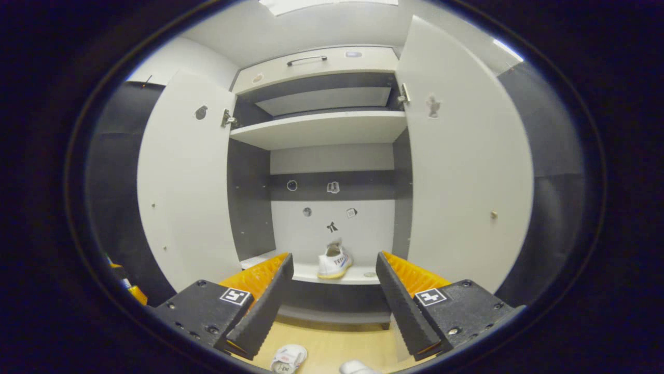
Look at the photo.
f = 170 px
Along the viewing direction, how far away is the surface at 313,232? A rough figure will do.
25 in or so.
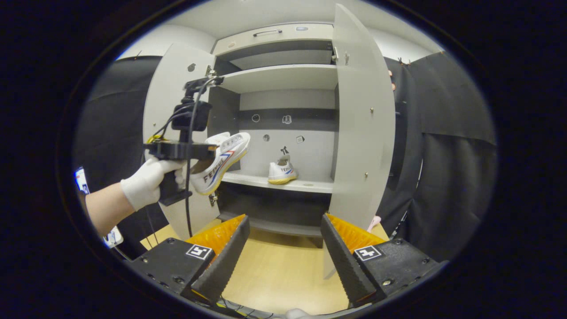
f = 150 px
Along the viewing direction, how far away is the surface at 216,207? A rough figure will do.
21 in or so.
